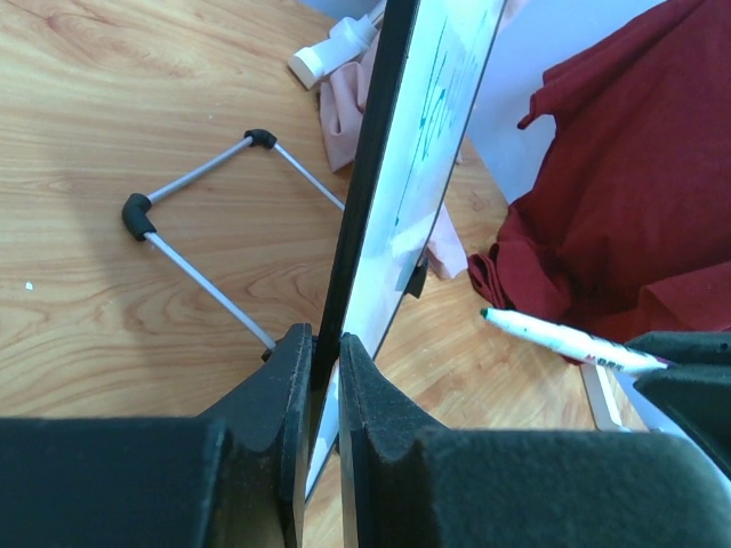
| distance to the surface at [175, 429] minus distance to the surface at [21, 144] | -172 mm |
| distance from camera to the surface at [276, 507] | 56 mm |
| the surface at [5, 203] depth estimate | 187 mm |
